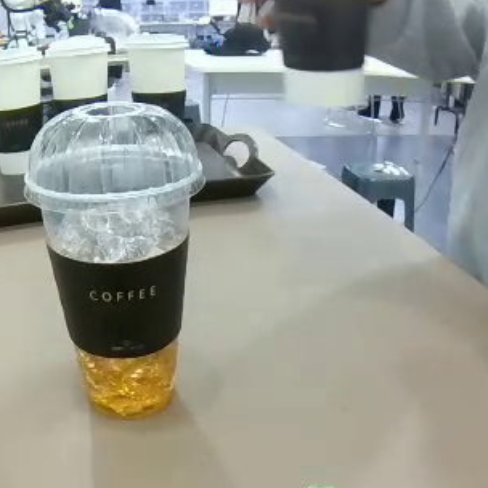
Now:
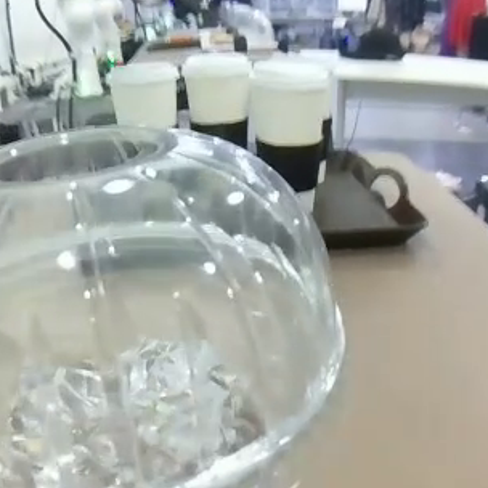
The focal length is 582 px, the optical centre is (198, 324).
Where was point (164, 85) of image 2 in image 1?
[29, 67]
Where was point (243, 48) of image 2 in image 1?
[110, 46]
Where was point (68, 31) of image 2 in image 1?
out of view
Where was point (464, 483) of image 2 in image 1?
[309, 366]
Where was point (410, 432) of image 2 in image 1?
[256, 331]
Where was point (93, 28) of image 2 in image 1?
out of view
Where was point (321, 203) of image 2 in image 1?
hidden
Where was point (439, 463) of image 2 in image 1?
[284, 352]
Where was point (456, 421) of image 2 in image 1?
[300, 320]
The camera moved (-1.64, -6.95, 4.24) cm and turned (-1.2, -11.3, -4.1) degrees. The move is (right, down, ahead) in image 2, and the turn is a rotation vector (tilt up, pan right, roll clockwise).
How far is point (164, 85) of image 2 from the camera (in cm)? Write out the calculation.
Match in image 1: (29, 67)
Lens distortion: too large to triangulate
Depth by eye ~ 64.2 cm
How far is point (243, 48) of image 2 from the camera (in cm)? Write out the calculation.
Match in image 1: (110, 46)
Lens distortion: too large to triangulate
Depth by eye ~ 207.4 cm
